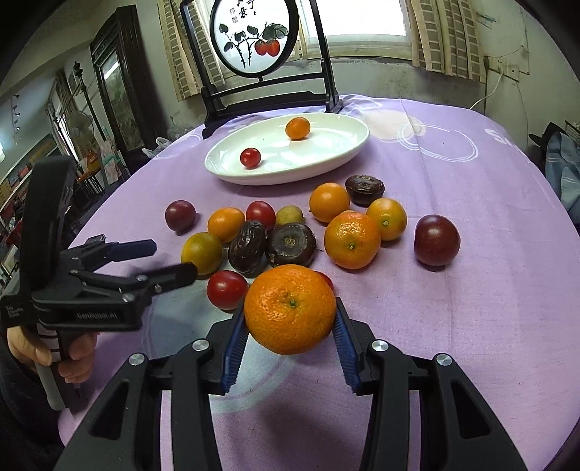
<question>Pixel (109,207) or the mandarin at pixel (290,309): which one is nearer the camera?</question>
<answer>The mandarin at pixel (290,309)</answer>
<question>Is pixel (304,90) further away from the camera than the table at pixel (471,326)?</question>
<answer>Yes</answer>
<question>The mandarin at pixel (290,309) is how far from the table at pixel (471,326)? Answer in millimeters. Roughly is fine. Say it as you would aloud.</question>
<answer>One hundred thirty-six millimetres</answer>
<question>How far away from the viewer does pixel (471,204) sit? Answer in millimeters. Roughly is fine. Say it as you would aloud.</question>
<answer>One hundred eighty-six millimetres</answer>
